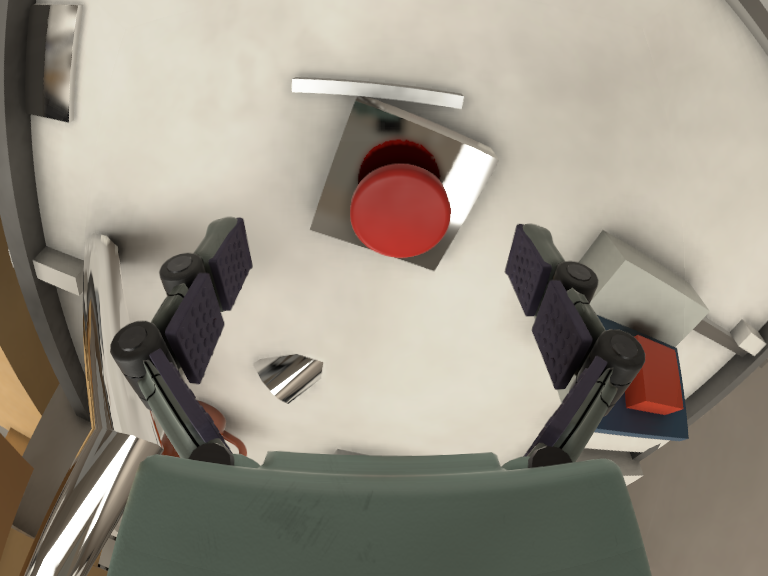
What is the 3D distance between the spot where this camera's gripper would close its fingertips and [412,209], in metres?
0.070

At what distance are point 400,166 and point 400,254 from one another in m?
0.052

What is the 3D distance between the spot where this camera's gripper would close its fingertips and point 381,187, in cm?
6.6

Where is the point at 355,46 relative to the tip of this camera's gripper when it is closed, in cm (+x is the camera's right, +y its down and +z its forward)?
(-1.5, -12.4, 5.0)

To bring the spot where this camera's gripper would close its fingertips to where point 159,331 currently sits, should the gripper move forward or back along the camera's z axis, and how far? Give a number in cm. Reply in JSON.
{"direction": "back", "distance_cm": 5.2}

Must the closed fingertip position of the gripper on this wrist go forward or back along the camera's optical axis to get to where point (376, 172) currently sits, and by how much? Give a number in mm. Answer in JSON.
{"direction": "forward", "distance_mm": 54}

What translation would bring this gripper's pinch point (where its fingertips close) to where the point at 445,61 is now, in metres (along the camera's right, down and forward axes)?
(0.037, -0.117, 0.055)

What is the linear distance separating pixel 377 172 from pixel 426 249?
5.3 centimetres

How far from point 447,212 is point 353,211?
51 mm

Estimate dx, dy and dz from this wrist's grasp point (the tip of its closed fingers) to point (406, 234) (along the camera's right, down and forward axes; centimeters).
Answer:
(1.4, -1.5, 7.2)

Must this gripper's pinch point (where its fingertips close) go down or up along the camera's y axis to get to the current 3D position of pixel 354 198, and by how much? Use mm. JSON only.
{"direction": "up", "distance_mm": 33}

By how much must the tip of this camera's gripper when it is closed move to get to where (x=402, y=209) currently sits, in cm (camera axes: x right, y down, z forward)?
(1.1, -2.7, 6.2)

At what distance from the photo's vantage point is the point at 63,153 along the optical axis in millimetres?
220

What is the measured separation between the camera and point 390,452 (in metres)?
0.492

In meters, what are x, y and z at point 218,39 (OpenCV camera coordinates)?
(-0.100, -0.150, 0.182)

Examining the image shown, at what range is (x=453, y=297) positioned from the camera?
0.309 m

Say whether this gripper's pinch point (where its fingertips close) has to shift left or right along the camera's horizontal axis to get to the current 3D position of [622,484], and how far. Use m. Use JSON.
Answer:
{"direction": "right", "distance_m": 0.038}

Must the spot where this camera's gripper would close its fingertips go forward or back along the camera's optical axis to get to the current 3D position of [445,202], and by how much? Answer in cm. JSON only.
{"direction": "forward", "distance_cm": 5.9}

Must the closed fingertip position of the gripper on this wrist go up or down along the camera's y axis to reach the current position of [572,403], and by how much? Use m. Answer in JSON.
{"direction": "down", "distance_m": 0.040}

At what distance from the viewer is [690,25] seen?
0.502ft
